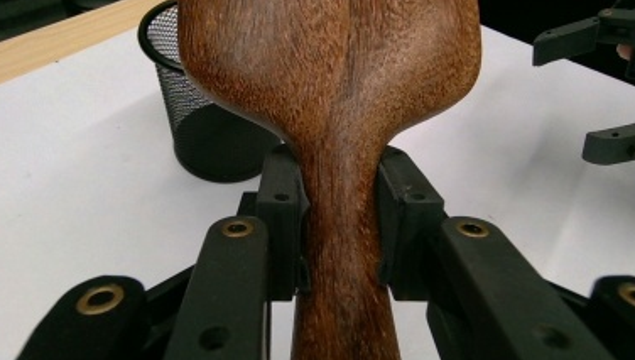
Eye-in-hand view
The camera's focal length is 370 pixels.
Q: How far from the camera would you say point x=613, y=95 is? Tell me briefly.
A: Relative to the camera, point x=613, y=95 sits at a depth of 15.7 inches.
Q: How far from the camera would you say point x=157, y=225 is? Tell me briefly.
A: Relative to the camera, point x=157, y=225 sits at a depth of 9.4 inches.
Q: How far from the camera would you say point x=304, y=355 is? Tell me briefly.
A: Relative to the camera, point x=304, y=355 sits at a depth of 3.2 inches.
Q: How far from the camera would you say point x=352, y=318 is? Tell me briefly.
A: Relative to the camera, point x=352, y=318 sits at a depth of 3.2 inches.
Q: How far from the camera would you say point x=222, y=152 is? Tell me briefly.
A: Relative to the camera, point x=222, y=152 sits at a depth of 9.8 inches.
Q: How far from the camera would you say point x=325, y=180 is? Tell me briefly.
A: Relative to the camera, point x=325, y=180 sits at a depth of 3.4 inches.
